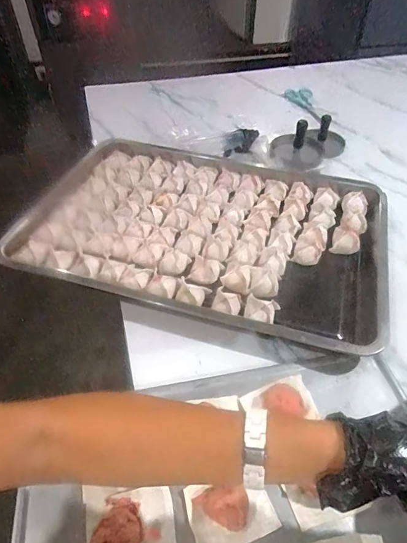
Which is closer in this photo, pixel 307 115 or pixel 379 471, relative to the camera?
pixel 379 471

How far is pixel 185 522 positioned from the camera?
37.3cm

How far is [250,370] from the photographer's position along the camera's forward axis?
48.9cm

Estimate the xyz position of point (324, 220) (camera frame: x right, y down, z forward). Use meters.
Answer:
(0.213, -0.089, 0.652)

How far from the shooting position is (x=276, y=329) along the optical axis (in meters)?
0.489

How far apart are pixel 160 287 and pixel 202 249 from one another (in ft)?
0.368

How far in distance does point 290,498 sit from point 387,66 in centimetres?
127.9

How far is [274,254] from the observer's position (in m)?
0.585

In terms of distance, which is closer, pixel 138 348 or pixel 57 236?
pixel 138 348

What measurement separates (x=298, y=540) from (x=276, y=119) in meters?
0.944

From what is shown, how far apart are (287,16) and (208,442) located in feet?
8.720

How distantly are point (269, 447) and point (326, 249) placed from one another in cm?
45.2

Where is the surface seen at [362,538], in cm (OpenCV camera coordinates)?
(15.9, 26.6, 36.5)

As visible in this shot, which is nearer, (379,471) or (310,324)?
(379,471)

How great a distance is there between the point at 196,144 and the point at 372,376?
0.579 metres

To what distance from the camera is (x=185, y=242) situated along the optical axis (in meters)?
0.617

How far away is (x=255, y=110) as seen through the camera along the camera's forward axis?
1040mm

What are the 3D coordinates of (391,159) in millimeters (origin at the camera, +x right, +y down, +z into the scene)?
(427, -255, 838)

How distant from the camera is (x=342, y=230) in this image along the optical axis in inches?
24.89

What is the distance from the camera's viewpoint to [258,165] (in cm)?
77.6

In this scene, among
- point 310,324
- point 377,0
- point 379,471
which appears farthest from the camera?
point 377,0

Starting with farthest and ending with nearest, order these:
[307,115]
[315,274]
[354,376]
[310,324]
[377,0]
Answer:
1. [377,0]
2. [307,115]
3. [315,274]
4. [310,324]
5. [354,376]

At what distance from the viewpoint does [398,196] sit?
756 mm
